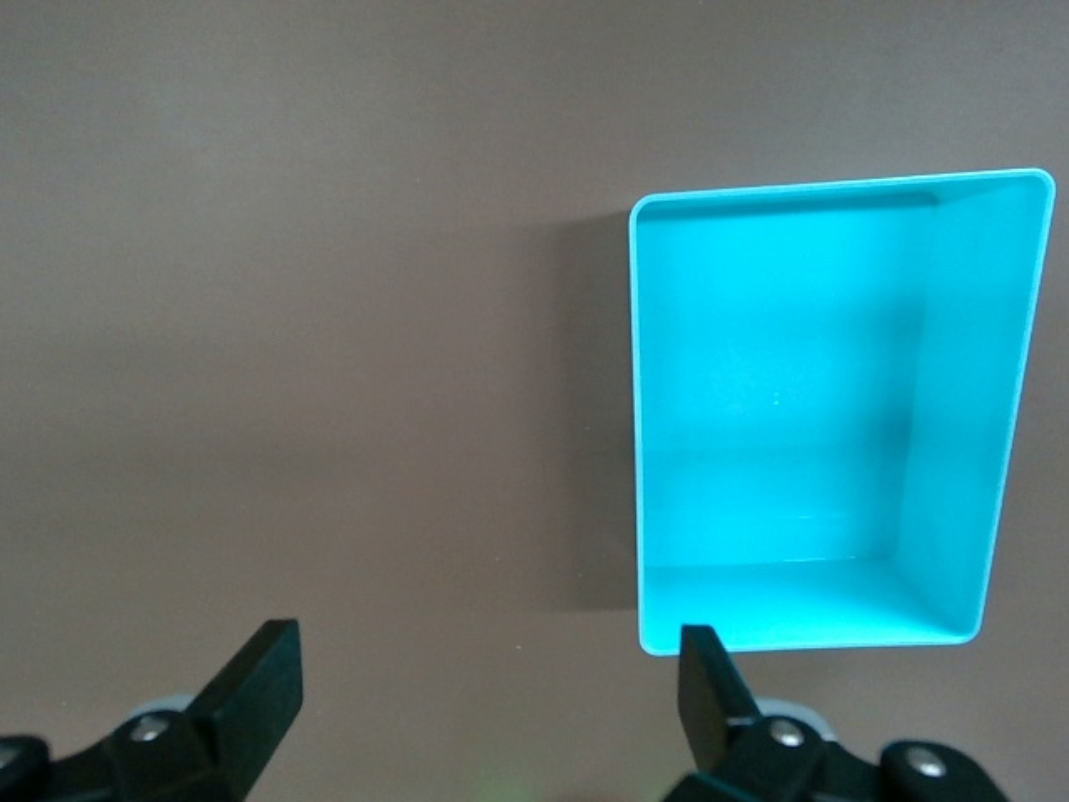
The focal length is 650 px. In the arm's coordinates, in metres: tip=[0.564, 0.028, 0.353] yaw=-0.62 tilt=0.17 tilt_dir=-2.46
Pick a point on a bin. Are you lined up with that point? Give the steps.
Bin: pixel (837, 411)
Where the gripper would land: (540, 351)
Offset right in the picture ≈ 0.236 m
Offset up in the picture ≈ -0.050 m
Picture right, in the arm's axes = (cos(yaw), sin(yaw)) = (cos(-0.62), sin(-0.62)) = (0.814, -0.581)
Picture up, in the arm's axes = (-sin(yaw), cos(yaw)) = (0.581, 0.814)
Move = offset right × picture right + offset up × picture up = 0.236 × (0.814, -0.581) + (-0.050) × (0.581, 0.814) = (0.163, -0.178) m
Goal = tip + move = (0.564, 0.028) + (0.163, -0.178) = (0.727, -0.150) m
Length of the move = √(0.163² + (-0.178)²) = 0.241 m
Lined up (within 0.02 m)? 0.241 ≥ 0.02, so no
